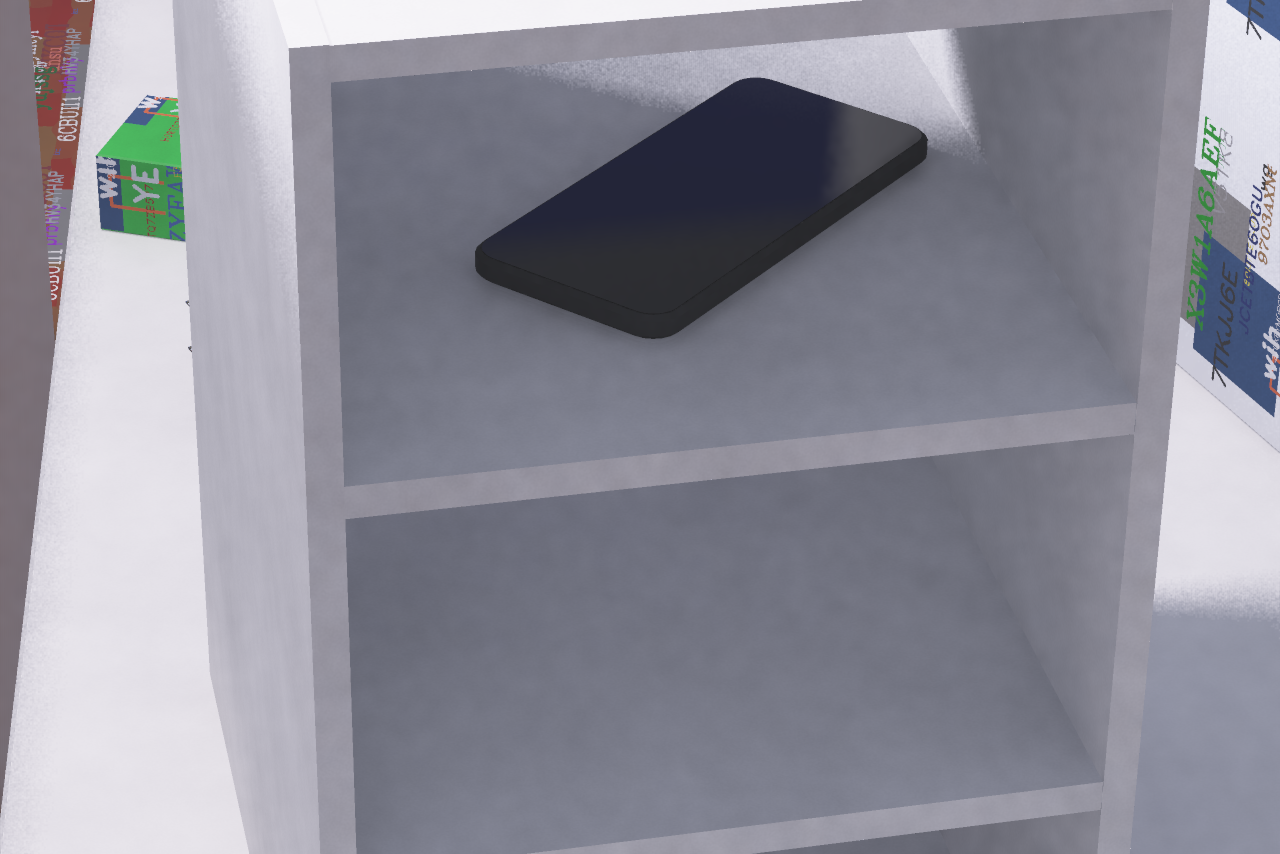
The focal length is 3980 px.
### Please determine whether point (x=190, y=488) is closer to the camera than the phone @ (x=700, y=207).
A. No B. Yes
A

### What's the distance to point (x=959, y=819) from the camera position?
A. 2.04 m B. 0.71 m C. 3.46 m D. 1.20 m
D

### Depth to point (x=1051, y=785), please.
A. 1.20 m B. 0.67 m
A

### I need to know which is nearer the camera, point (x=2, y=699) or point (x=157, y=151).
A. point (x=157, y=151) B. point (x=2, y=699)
A

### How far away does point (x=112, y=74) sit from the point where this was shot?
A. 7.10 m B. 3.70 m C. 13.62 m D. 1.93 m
D

